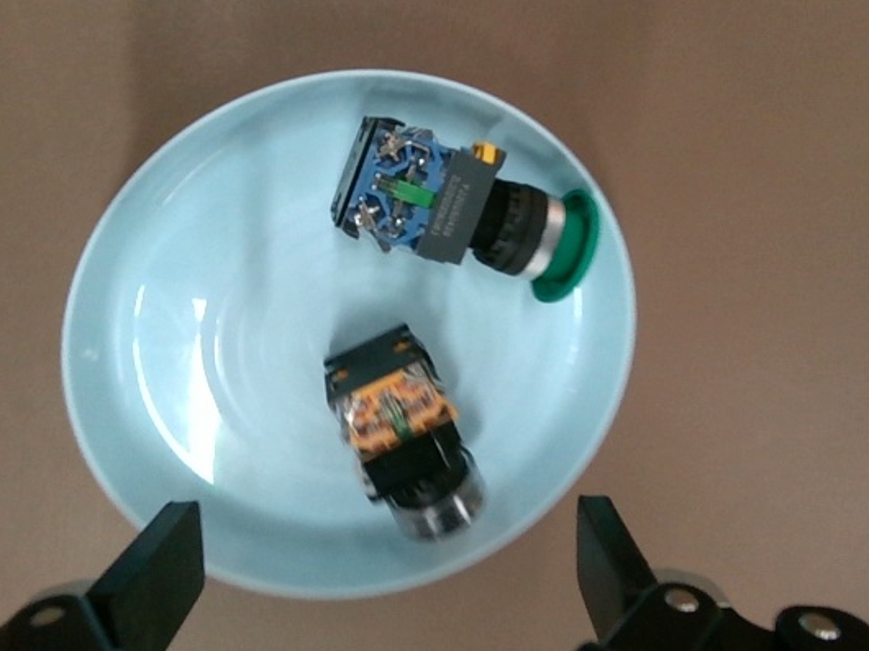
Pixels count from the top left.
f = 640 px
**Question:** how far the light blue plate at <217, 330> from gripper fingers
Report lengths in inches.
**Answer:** 3.4 inches.

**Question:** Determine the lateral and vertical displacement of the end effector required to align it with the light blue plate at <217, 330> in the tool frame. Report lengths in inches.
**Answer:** Left 2.4 inches and up 1.5 inches.

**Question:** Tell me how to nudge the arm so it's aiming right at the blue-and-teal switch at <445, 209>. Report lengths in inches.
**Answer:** Right 0.5 inches and up 3.1 inches.

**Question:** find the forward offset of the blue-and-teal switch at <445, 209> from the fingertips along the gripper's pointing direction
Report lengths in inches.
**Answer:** 1.0 inches.

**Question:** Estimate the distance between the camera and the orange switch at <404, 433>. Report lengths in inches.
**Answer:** 8.1 inches.

